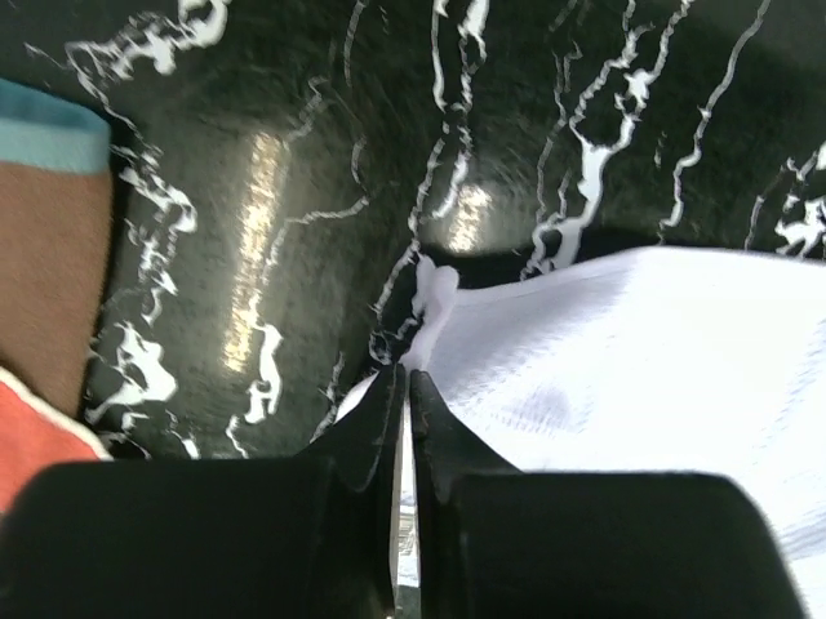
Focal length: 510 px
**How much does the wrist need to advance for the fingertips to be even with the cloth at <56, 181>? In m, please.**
Approx. 0.059 metres.

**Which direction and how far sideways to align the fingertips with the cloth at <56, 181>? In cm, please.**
Something like 11.9 centimetres left.

